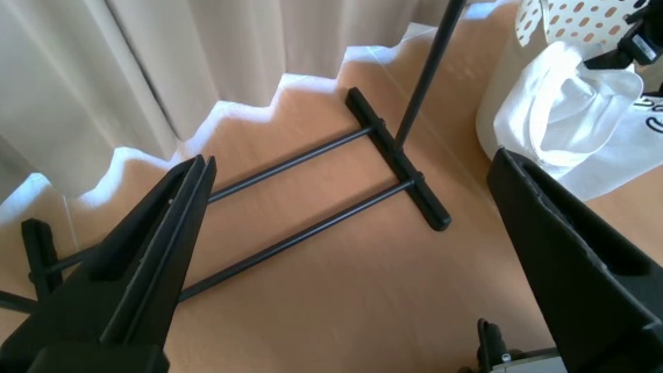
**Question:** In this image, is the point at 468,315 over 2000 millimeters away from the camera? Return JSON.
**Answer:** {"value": false}

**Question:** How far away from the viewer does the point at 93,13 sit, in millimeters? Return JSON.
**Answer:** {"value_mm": 509}

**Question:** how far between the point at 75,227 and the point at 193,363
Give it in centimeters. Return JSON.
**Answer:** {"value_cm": 38.2}

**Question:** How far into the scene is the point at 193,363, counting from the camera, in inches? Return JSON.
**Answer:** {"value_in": 26.8}

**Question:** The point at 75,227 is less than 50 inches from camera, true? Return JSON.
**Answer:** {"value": true}

